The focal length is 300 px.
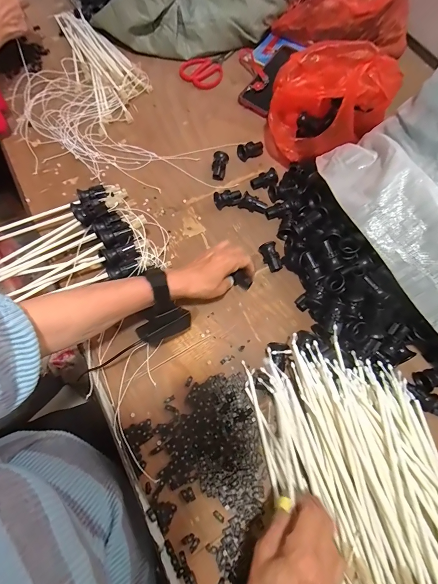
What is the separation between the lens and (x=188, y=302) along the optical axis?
0.48 metres

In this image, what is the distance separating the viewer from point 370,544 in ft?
1.08

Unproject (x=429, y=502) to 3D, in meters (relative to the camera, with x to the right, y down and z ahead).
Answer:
(0.235, 0.234, 0.335)

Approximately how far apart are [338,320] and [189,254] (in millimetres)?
256

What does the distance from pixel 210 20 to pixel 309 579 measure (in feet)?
2.99

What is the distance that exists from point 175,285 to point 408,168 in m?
0.34

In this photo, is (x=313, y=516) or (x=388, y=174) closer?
(x=313, y=516)

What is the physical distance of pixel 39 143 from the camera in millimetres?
577

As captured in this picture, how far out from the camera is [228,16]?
0.62 meters

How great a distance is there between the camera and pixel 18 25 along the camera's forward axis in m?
0.56

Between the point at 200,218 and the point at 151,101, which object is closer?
the point at 200,218

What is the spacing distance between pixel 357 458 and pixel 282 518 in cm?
11.5

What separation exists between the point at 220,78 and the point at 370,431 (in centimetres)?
72.6

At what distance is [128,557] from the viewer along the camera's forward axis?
33.9 centimetres

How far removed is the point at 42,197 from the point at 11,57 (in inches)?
14.15

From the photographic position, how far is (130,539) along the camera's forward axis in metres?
0.36

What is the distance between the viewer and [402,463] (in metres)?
0.35

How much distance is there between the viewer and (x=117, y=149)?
0.58 m

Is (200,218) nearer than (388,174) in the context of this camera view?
No

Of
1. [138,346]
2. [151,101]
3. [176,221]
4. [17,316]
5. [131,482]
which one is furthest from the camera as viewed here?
[151,101]

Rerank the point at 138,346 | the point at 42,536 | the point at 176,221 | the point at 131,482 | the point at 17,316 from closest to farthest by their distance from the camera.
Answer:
the point at 42,536
the point at 17,316
the point at 131,482
the point at 138,346
the point at 176,221

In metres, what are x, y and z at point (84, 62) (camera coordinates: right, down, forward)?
(-0.288, -0.490, 0.643)

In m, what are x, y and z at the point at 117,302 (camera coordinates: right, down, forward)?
(-0.119, 0.012, 0.354)
